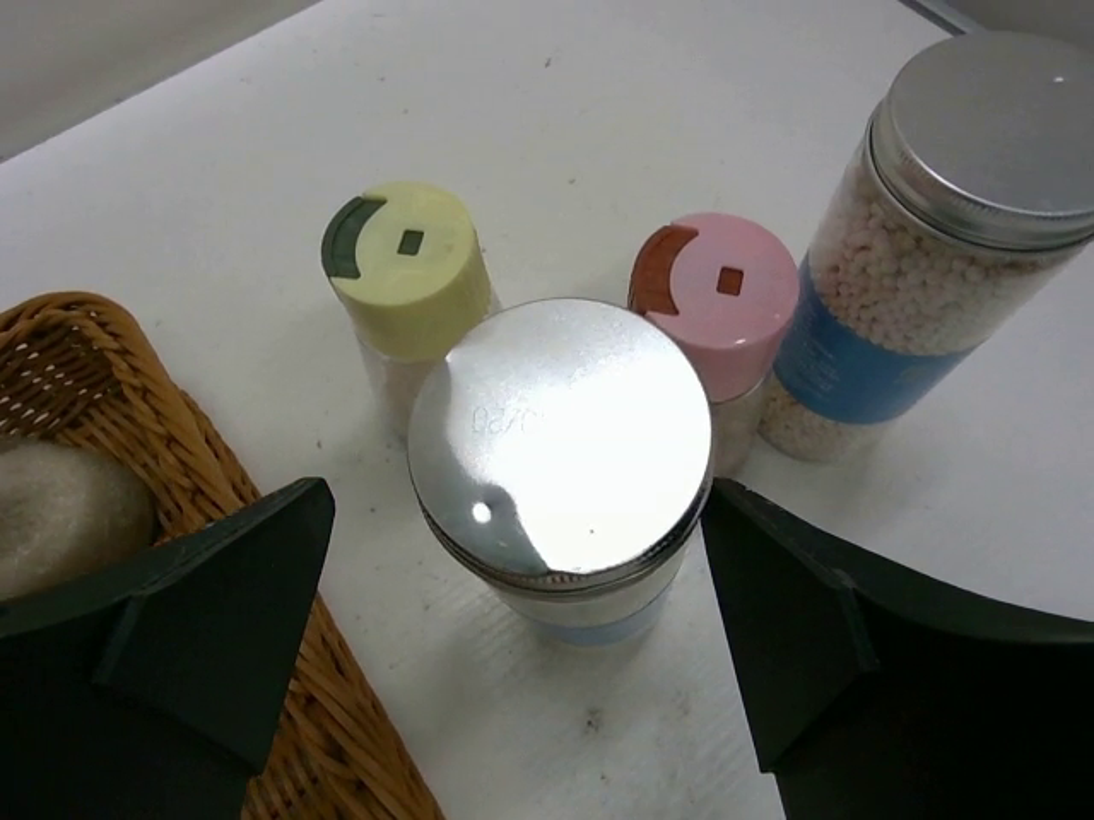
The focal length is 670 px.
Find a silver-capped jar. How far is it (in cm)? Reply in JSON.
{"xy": [559, 445], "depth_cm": 12.2}
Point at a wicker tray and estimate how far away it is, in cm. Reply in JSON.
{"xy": [86, 383], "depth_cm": 28.0}
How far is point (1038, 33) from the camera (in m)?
0.369
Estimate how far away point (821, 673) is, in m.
0.087
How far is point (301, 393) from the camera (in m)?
0.301
